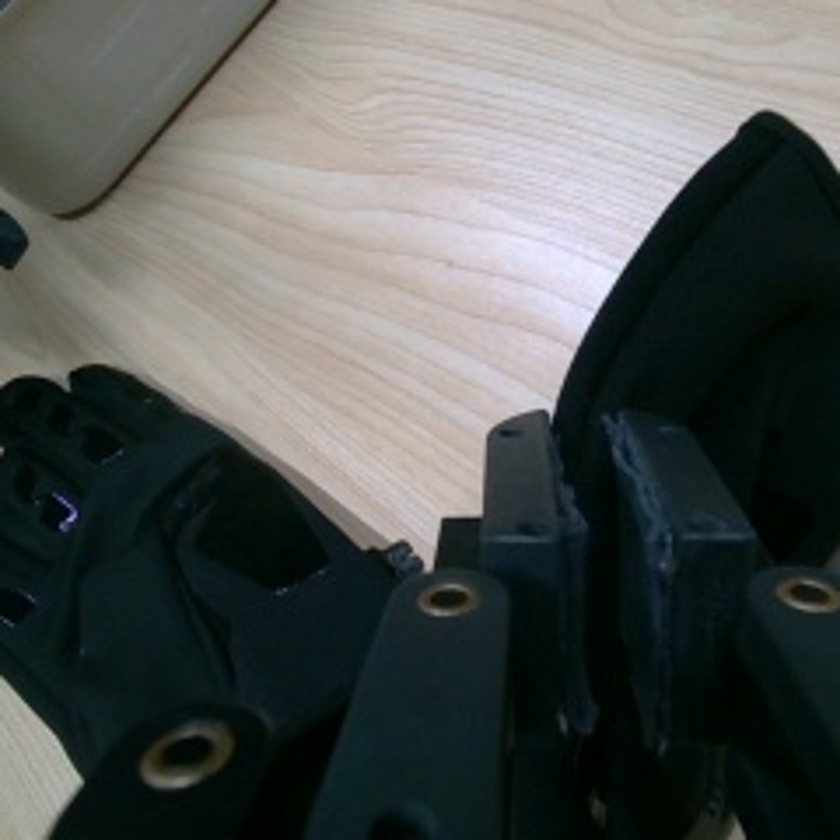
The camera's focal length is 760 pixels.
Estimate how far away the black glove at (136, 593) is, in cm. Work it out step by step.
True span ≈ 9.5 cm
Endpoints: (42, 719), (244, 450)
Span in pixels = √((244 - 42)² + (719 - 450)²) = 336 px
Distance = focal length · true span / span in pixels = 760 · 9.5 / 336 = 21.5 cm
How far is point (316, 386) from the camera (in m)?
0.246
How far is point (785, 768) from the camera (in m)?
0.062
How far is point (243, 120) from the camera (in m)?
0.312
